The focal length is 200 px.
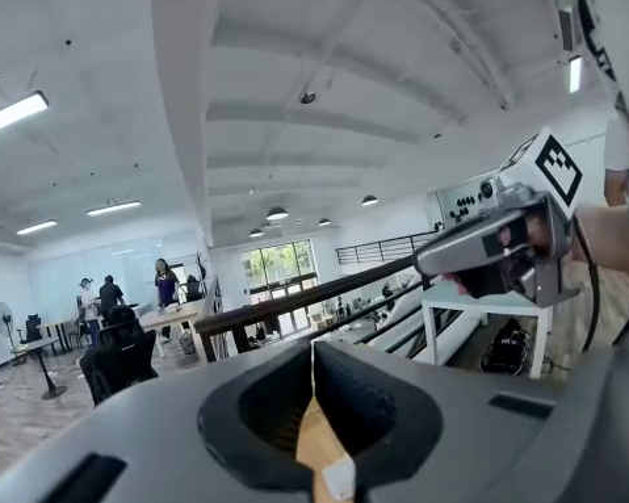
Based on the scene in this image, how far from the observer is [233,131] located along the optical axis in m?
3.203

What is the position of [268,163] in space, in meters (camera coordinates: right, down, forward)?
(-1.113, -2.134, 4.460)

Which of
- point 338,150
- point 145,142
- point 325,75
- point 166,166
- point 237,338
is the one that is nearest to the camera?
point 237,338

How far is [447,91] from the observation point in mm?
2785

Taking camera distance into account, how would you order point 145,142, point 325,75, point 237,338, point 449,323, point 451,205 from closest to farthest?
1. point 237,338
2. point 449,323
3. point 325,75
4. point 145,142
5. point 451,205

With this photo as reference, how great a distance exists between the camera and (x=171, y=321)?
6.328 feet

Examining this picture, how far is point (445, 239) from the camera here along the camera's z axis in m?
0.165

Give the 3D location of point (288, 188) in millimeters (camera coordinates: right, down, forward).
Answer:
(-780, -1876, 5668)

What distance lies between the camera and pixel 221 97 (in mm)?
2402

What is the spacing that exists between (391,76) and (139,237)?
6.470m

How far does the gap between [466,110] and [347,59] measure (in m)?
3.504

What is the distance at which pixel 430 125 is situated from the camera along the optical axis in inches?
165.59

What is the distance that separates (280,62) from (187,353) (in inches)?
180.48

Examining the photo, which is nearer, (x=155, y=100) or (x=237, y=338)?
(x=237, y=338)

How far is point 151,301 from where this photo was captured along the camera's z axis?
401.2cm

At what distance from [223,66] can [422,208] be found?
6.320 meters

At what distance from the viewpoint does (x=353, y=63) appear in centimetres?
217.9

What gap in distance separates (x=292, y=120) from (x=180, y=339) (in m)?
4.300

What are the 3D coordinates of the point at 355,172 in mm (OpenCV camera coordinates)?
(1325, -2544, 6046)

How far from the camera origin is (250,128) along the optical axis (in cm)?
324.1

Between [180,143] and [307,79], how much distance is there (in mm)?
2227

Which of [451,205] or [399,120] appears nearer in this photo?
[399,120]

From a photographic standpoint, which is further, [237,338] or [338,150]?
[338,150]
